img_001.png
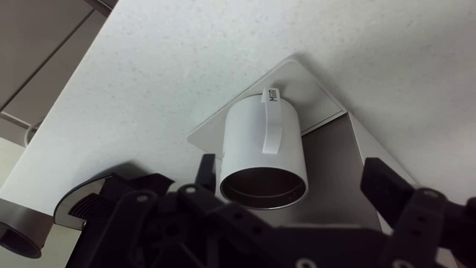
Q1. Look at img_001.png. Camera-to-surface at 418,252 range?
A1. 2.9 in.

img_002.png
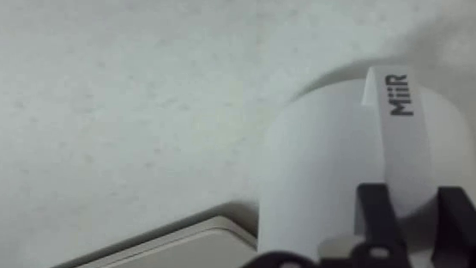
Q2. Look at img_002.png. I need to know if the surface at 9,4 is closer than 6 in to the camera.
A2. Nope.

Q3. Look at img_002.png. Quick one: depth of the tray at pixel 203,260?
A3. 13.1 in.

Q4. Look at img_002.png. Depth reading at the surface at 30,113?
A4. 11.3 in.

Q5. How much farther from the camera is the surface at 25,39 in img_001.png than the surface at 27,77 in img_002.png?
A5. 21.2 in.

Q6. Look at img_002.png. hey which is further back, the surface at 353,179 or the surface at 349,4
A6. The surface at 349,4.

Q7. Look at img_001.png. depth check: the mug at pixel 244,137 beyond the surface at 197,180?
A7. Yep.

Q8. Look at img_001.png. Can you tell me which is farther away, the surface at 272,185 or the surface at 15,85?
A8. The surface at 15,85.

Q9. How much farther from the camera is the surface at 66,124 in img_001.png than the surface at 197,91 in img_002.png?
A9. 5.0 in.

